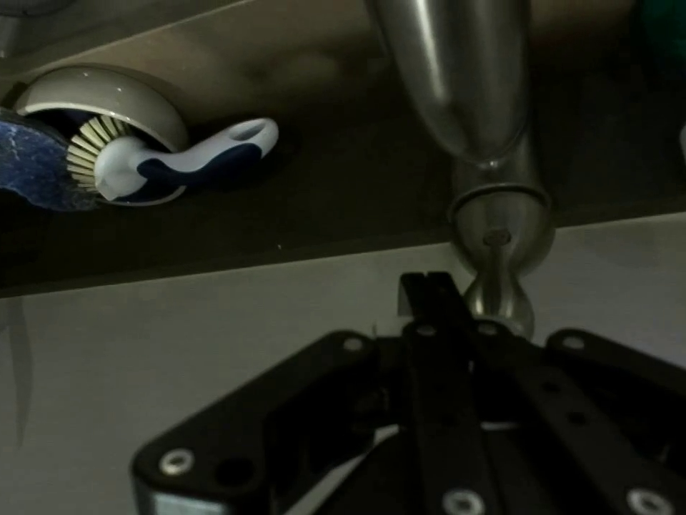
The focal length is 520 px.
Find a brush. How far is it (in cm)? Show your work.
Location: (112, 163)
Endpoints: (66, 157), (259, 160)
Size in the image = sqrt((259 - 66)^2 + (160 - 157)^2) = 193 px
Real size: about 14.2 cm
Depth = focal length * real size / size in the image = 520 * 14.2 / 193 = 38.3 cm
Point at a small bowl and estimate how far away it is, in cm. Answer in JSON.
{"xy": [77, 94], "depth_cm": 36.2}
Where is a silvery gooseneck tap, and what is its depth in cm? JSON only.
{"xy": [455, 41], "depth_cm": 11.3}
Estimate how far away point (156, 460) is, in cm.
8.6
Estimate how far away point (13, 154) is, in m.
0.372
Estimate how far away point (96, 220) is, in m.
0.500
